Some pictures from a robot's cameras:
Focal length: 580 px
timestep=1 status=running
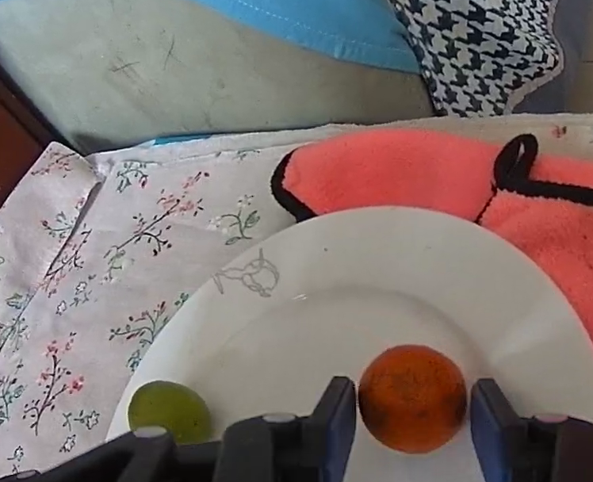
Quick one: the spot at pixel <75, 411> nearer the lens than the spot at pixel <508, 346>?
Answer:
No.
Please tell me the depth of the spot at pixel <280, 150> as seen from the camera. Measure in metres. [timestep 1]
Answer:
0.328 m.
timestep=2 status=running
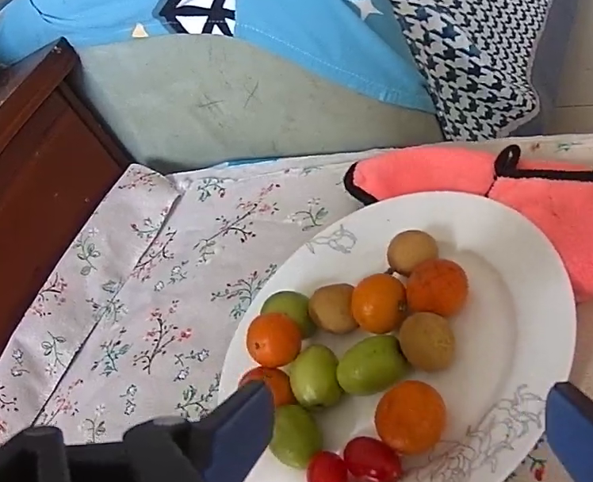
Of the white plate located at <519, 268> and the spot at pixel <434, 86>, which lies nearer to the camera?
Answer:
The white plate located at <519, 268>.
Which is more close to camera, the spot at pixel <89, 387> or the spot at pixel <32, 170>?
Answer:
The spot at pixel <89, 387>.
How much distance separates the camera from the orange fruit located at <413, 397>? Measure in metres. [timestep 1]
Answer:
0.157 m.
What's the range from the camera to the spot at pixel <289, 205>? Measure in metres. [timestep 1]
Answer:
0.253 m.
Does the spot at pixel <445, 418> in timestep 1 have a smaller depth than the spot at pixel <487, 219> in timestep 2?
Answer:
Yes.
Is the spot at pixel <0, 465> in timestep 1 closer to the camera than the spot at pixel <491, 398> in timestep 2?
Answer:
No.
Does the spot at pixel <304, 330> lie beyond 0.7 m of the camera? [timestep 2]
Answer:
No.
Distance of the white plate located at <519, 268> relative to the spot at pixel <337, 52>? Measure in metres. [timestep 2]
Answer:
0.206 m.
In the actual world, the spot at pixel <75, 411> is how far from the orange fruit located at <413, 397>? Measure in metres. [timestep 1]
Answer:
0.205 m.
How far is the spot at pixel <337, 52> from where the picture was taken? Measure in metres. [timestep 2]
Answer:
0.399 m.
